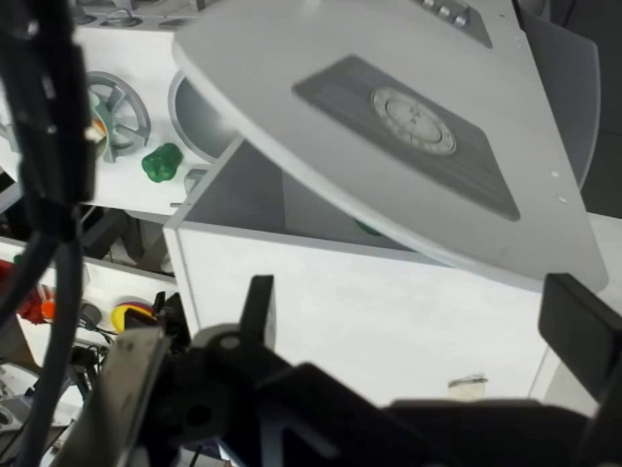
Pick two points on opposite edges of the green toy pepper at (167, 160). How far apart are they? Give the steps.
True span ≈ 5.9 cm
Edges: (147, 175), (180, 152)
Span in pixels = sqrt((180 - 147)^2 + (175 - 152)^2) = 40 px
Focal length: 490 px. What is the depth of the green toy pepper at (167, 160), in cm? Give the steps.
Distance = focal length * true span / span in pixels = 490 * 5.9 / 40 = 72.3 cm
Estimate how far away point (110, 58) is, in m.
0.675
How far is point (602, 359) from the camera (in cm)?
12.8
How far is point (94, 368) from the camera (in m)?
1.404
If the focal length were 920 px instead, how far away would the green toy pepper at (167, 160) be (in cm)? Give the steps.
Distance = focal length * true span / span in pixels = 920 * 5.9 / 40 = 135.7 cm
